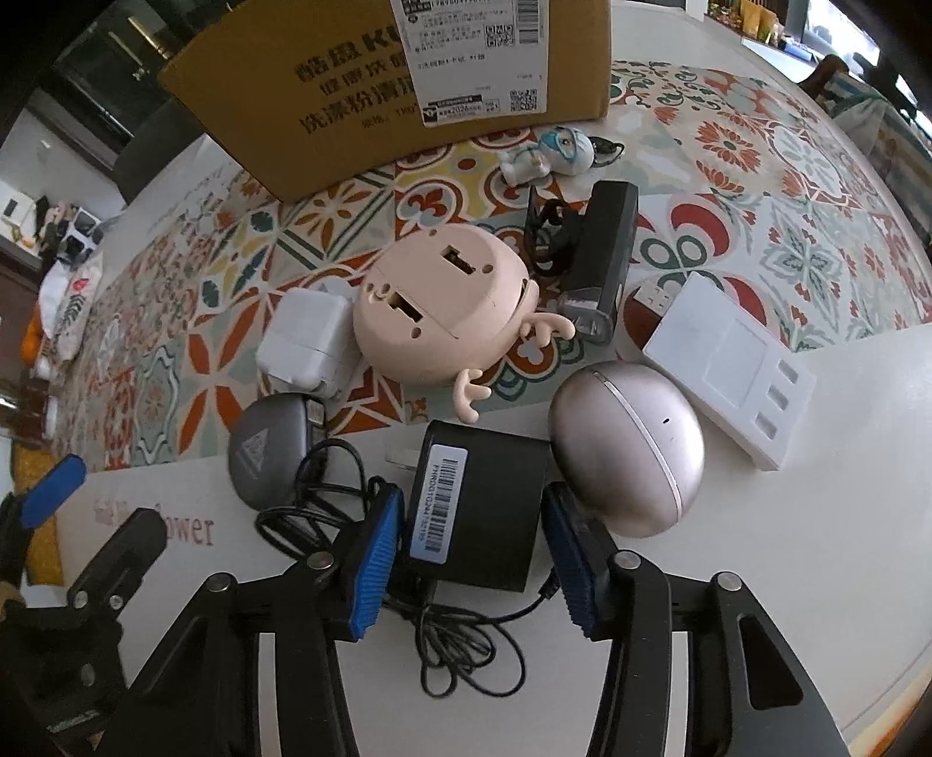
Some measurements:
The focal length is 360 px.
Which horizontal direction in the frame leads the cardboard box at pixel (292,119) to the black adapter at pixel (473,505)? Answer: Right
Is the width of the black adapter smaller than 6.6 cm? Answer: Yes
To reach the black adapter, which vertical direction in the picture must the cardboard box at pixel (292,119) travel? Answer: Down
